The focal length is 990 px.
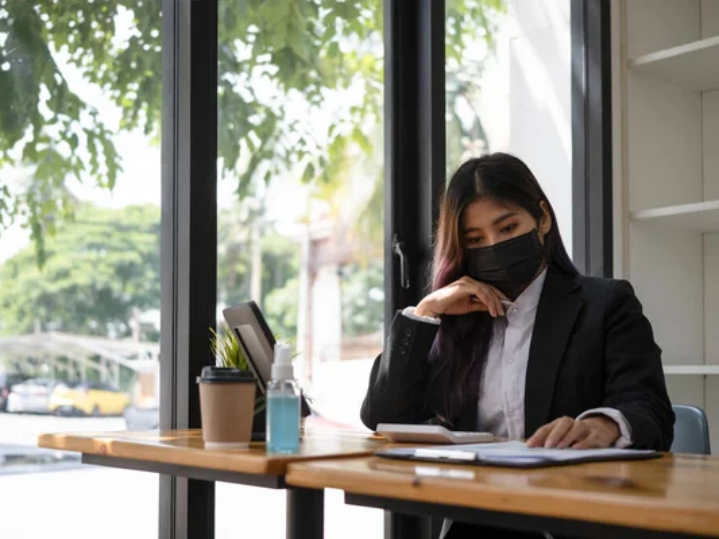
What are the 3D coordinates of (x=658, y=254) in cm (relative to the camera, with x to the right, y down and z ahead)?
(100, -5, 329)

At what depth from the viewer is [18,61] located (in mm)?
2081

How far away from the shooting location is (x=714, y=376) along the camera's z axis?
3.29m

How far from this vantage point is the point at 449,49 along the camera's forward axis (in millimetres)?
3030

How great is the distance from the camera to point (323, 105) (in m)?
2.75

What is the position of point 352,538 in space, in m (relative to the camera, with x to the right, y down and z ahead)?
(-0.02, 0.74, 2.70)

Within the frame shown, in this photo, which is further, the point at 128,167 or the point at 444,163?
the point at 444,163

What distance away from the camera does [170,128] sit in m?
2.32

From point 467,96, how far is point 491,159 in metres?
1.00

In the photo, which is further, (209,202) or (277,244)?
(277,244)

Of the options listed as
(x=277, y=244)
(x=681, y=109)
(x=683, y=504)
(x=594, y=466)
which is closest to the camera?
(x=683, y=504)

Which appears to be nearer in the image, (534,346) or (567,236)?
(534,346)

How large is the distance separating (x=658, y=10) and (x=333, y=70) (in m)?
1.33

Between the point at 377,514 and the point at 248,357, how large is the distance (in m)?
1.11

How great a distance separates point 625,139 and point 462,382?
1.54 meters

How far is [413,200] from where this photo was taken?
284 cm

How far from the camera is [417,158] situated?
2851 millimetres

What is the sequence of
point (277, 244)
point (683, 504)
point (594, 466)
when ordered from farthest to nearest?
point (277, 244), point (594, 466), point (683, 504)

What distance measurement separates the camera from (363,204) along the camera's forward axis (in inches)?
120

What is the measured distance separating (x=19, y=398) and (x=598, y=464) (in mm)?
1257

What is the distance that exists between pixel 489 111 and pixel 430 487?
2.31m

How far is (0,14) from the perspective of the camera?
6.75ft

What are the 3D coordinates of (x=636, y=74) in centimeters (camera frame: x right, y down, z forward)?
(94, -66, 334)
